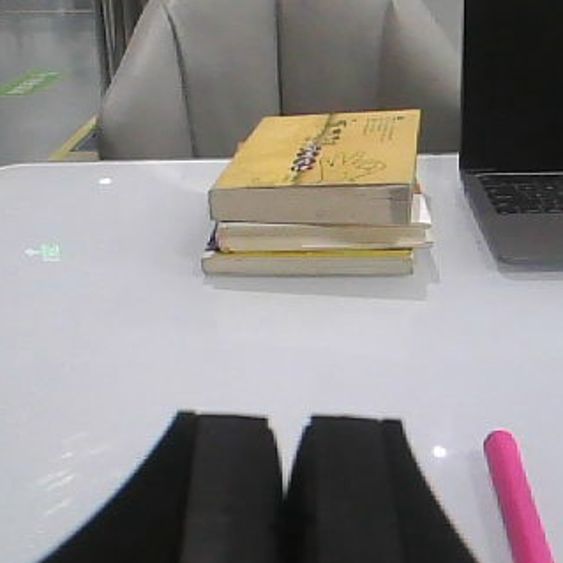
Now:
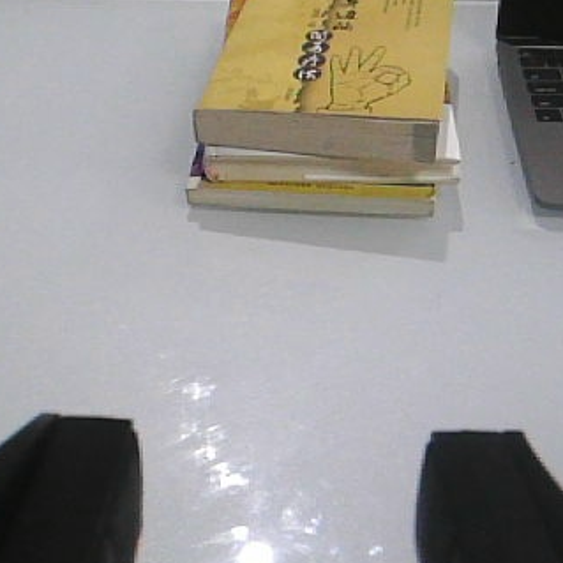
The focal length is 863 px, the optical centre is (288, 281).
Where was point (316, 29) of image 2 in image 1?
[308, 145]
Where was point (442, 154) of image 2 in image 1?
[415, 220]
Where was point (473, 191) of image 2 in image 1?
[446, 258]
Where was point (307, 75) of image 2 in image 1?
[302, 168]
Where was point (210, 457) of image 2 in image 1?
hidden
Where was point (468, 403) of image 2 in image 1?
[449, 381]
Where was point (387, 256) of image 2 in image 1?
[375, 299]
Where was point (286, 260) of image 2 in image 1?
[288, 304]
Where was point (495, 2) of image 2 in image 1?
[456, 154]
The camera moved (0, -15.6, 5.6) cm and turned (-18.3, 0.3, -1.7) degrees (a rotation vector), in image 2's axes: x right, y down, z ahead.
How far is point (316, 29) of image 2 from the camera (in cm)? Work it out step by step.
Match in image 1: (308, 145)
Lens distortion: small
With the camera's turn undone = (308, 145) rotated by (18.3, -0.3, 1.7) degrees = (314, -163)
Parallax in y = -163 - 29 = -192 px
Pixels from centre = -163 - 281 = -444 px
Depth = (focal length × move down - pixels from centre × move ahead) / parallax = (863 × (-15.6) - (-444) × 5.6) / (-192) = (-13462.8 - (-2486.4)) / (-192) = -10976.4 / (-192) = 57.2 cm
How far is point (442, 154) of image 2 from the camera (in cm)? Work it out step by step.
Match in image 1: (415, 220)
Lens distortion: small
With the camera's turn undone = (415, 220) rotated by (18.3, -0.3, 1.7) degrees = (426, -69)
Parallax in y = -69 - 154 = -223 px
Pixels from centre = -69 - 281 = -350 px
Depth = (focal length × move down - pixels from centre × move ahead) / parallax = (863 × (-15.6) - (-350) × 5.6) / (-223) = (-13462.8 - (-1960)) / (-223) = -11502.8 / (-223) = 51.6 cm
